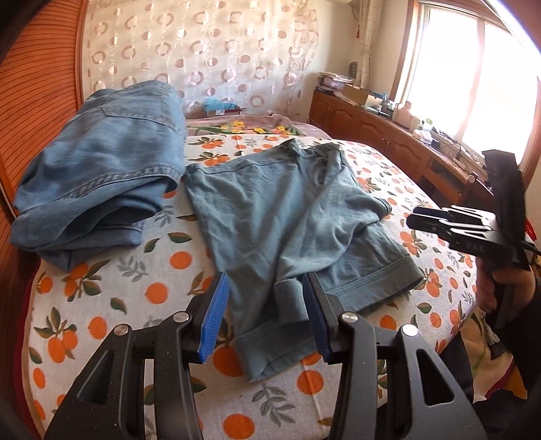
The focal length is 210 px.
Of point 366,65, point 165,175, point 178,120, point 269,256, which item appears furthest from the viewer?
point 366,65

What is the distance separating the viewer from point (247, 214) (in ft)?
0.723

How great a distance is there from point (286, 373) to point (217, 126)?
4.313 feet

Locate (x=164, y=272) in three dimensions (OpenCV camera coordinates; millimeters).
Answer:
(-89, 40, 166)

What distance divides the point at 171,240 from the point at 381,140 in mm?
1736

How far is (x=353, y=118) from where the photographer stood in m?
1.598

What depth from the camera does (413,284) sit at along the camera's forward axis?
176 millimetres

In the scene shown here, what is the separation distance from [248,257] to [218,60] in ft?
6.786

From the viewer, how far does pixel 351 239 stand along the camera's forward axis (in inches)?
8.11

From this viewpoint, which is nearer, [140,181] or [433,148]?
[140,181]

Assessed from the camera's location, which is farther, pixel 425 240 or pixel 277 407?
pixel 425 240

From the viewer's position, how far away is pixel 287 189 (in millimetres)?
256

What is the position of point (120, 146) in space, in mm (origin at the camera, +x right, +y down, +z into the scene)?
(-130, -72, 144)

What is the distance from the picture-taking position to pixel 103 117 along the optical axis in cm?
13.9

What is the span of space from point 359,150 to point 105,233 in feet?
1.808

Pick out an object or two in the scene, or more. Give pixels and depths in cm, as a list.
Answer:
- bed (112,298): 13.6 cm
- grey-blue pants (281,217): 21.6 cm
- flowered blanket (237,127): 120.0 cm

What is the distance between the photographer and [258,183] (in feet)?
0.868

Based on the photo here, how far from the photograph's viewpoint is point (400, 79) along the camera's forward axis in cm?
133.5
